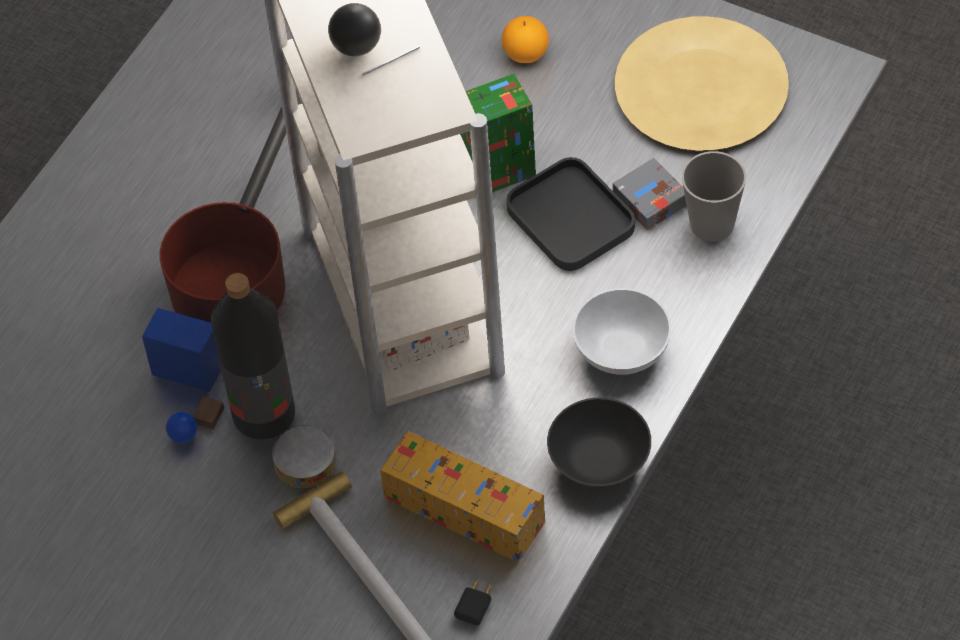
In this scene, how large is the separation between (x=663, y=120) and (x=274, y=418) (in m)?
0.764

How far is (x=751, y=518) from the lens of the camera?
15.392 ft

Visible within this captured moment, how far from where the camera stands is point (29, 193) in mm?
4107

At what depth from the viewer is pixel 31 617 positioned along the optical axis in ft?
12.138

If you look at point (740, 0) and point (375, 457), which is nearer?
point (375, 457)

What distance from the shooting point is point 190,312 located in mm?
3912

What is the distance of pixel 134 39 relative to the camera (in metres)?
5.363

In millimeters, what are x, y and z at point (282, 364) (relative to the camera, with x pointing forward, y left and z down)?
(3743, 265, 60)

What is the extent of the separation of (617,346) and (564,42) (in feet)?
1.854

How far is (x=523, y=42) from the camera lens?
415.3 centimetres

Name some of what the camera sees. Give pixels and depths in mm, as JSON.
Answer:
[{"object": "hammer", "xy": [349, 548], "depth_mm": 3707}, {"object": "can", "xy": [304, 456], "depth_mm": 3782}]

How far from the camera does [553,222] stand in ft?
13.210

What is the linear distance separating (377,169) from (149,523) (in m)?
0.602

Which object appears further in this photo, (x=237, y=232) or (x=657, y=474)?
(x=657, y=474)

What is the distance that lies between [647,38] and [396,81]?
2.699 ft

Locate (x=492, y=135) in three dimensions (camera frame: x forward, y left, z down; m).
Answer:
(3.961, -0.018, -0.262)

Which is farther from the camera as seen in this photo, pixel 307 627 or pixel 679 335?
pixel 679 335

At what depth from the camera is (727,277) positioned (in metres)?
3.960
